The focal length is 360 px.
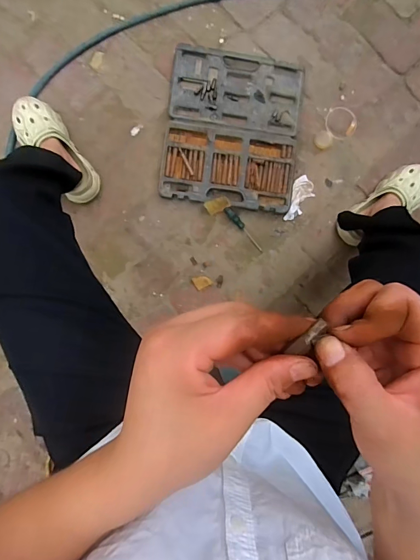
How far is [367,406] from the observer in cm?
17.6

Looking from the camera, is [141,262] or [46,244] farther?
[141,262]

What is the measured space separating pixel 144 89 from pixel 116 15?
20.3 centimetres

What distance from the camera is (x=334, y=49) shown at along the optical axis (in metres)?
0.96

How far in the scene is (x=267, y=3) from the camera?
3.142 ft

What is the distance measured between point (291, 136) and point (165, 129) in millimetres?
324

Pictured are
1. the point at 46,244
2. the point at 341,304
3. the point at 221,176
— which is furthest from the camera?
the point at 221,176

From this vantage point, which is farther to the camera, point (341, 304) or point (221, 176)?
point (221, 176)

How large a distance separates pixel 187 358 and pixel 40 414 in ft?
1.37

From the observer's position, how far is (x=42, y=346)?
0.50 metres

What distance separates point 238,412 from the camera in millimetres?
184

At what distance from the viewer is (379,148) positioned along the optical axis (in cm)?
97.7

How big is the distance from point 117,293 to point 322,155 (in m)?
0.65

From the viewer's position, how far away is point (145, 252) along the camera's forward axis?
93.0 cm

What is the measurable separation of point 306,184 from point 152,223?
0.41 metres

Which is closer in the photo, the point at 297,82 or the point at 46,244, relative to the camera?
the point at 46,244

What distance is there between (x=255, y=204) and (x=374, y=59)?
0.52 meters

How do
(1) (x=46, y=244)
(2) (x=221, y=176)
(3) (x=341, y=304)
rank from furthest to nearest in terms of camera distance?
(2) (x=221, y=176), (1) (x=46, y=244), (3) (x=341, y=304)

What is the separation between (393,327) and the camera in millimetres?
188

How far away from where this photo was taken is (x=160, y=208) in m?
0.92

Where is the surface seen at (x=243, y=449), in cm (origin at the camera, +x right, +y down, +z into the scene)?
(3.5, 17.8, 37.9)

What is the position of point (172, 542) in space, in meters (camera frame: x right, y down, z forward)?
(-0.025, 0.173, 0.238)

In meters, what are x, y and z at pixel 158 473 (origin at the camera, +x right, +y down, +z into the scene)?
(-0.025, 0.095, 0.178)
